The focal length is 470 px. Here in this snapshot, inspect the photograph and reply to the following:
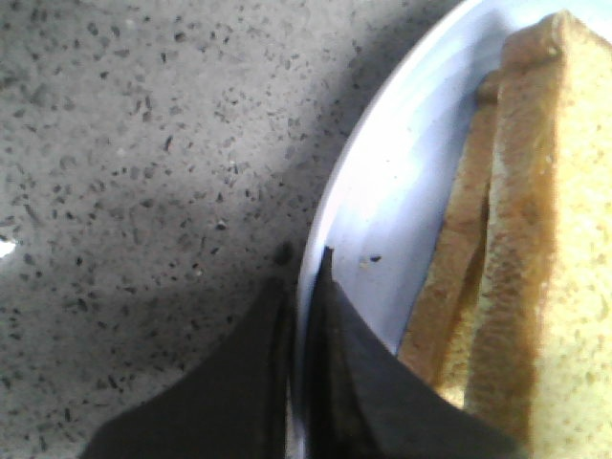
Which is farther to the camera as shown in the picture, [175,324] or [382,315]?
[382,315]

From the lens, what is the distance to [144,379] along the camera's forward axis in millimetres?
128

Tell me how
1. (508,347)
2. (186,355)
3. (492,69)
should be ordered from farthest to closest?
(492,69), (186,355), (508,347)

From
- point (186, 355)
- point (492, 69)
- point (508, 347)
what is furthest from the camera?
point (492, 69)

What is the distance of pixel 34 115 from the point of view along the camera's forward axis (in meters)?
0.11

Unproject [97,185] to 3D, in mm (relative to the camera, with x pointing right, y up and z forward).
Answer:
(-53, 6, 118)

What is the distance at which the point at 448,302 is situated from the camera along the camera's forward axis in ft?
0.46

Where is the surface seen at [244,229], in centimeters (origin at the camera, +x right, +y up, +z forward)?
(-1.8, -0.6, 13.6)

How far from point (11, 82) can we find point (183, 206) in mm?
48

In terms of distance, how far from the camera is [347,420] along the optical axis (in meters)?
0.07

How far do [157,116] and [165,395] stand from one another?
0.252 feet

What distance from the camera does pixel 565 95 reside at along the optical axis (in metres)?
0.12

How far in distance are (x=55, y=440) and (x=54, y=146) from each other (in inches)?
2.93

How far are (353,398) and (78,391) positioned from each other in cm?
8.5

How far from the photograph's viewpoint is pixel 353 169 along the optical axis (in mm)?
136

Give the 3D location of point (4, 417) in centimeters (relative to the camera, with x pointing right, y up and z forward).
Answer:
(-7.4, -5.1, 11.5)

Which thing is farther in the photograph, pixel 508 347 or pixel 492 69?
pixel 492 69

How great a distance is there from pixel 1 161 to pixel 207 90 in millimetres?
52

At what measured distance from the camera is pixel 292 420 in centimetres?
11.8

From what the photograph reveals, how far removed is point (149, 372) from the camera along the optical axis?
0.423 feet

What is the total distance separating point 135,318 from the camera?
12.6 centimetres

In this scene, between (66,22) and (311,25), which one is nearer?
(66,22)

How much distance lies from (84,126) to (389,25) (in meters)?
0.10
